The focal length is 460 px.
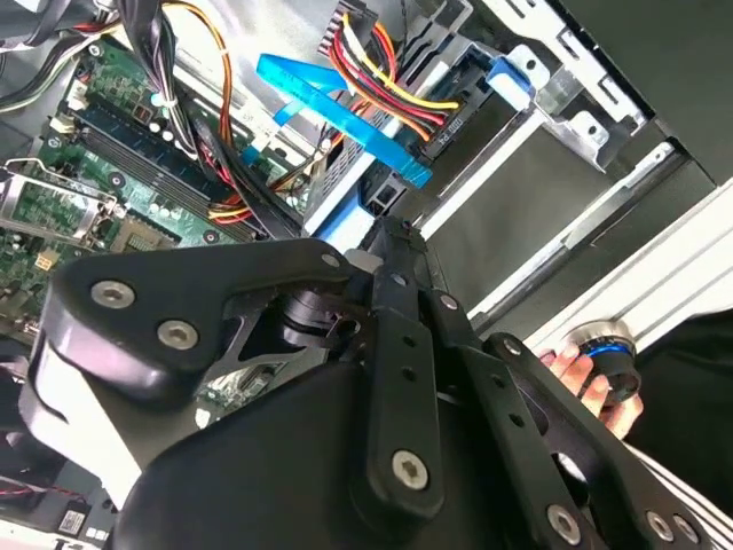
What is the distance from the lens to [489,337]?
0.399 ft

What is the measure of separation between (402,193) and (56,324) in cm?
14.2

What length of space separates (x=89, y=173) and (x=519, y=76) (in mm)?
293

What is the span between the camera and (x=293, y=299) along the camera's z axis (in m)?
0.10

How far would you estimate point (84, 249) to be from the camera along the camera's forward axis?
348mm

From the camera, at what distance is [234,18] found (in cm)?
28.3

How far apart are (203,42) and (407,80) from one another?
0.514ft

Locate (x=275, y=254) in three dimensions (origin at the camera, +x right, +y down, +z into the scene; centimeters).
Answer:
(-2.0, -0.4, 10.2)

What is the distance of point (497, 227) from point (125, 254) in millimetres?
220

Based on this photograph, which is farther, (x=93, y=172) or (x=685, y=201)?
(x=93, y=172)

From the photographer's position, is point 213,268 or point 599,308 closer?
point 213,268

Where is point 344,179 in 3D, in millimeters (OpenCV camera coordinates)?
(-8, -40, 192)

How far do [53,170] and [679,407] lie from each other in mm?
865

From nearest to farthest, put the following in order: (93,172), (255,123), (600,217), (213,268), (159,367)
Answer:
(159,367), (213,268), (600,217), (255,123), (93,172)

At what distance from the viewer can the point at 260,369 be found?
420mm

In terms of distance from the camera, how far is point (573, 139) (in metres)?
0.19

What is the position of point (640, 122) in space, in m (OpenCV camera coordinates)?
(0.098, -0.053, 0.159)

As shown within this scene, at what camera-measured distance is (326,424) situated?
0.07m

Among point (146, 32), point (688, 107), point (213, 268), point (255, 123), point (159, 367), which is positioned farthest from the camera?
point (255, 123)

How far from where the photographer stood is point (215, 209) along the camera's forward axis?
267 mm

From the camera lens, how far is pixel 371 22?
0.17 meters

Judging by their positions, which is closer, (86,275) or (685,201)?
(86,275)

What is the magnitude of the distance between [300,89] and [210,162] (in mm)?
125
